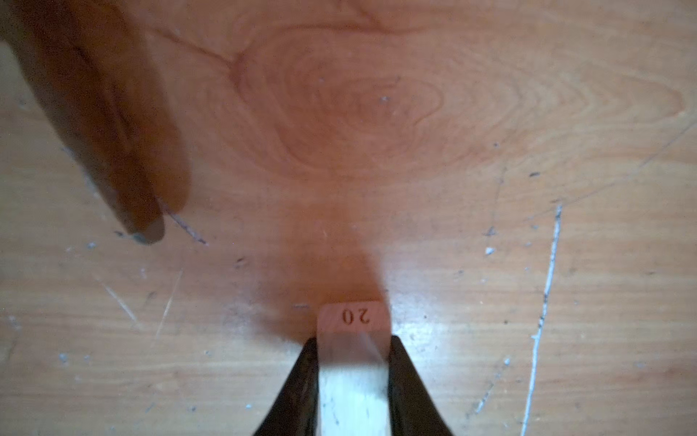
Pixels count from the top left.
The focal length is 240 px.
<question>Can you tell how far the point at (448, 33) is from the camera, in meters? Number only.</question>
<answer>0.072</answer>
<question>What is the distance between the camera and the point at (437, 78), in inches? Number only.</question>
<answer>3.0</answer>
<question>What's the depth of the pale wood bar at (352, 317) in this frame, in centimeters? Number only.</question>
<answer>8.5</answer>
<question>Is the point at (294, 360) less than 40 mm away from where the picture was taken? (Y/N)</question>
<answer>N</answer>
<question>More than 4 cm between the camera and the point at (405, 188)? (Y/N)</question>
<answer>Y</answer>
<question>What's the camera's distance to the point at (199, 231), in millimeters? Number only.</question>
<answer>80</answer>
